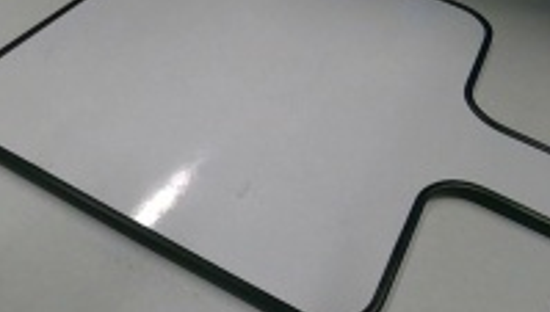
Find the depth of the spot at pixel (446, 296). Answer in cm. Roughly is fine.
19 cm.
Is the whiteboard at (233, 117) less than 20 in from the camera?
Yes.
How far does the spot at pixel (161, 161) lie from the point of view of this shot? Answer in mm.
199 mm.
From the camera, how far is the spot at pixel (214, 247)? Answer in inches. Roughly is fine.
7 in.
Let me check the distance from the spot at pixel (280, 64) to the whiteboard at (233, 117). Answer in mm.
39 mm.
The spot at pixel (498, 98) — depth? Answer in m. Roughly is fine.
0.27 m.
